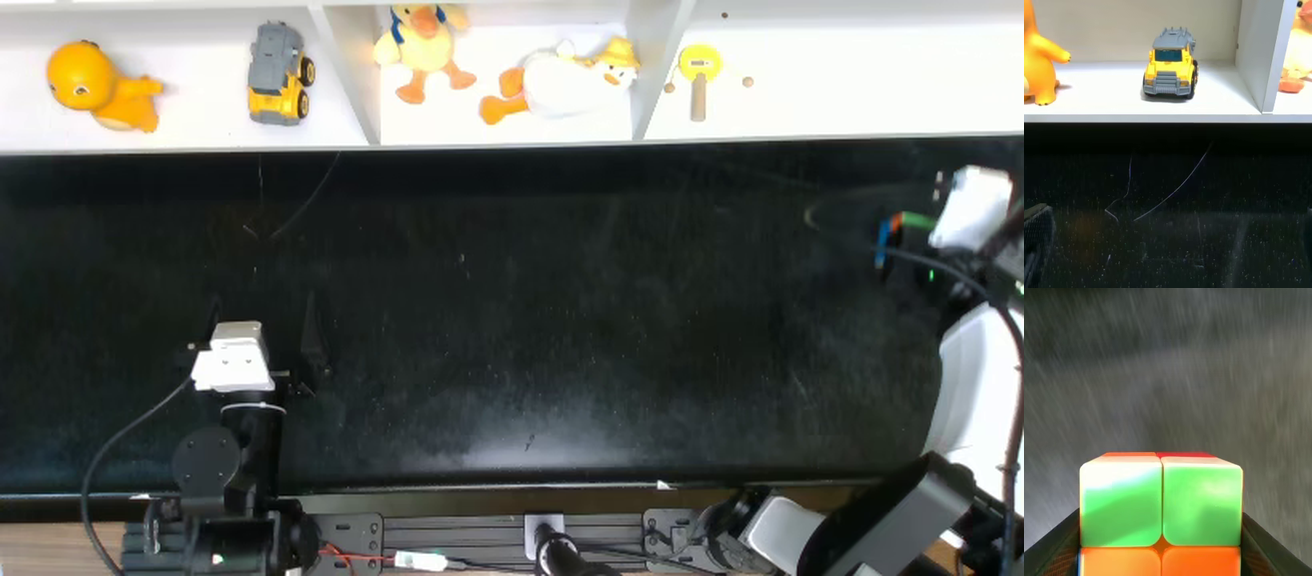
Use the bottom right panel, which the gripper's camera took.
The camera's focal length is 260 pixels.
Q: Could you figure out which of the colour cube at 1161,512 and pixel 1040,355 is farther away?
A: Pixel 1040,355.
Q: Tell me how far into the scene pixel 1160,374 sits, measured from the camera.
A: 0.214 m.
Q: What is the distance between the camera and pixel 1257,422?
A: 0.212 m.
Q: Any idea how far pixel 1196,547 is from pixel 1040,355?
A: 0.198 m.
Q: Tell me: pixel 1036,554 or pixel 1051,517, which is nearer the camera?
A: Pixel 1036,554.
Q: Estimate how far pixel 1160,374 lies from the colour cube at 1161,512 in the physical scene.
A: 0.153 m.
